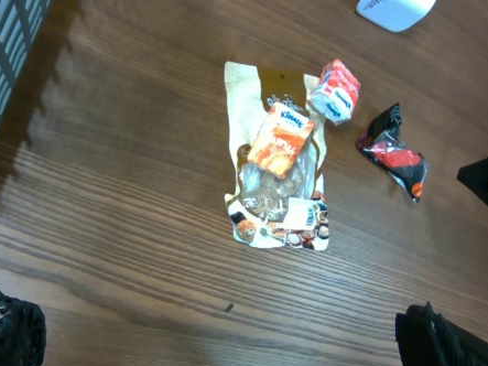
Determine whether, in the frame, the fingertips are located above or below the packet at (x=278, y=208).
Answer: Below.
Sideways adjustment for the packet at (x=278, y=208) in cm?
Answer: 6.6 cm to the right.
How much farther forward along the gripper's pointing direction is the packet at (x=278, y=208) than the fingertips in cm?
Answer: 31.4 cm.
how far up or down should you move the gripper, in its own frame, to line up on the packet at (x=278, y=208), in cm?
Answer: 12.9 cm down.
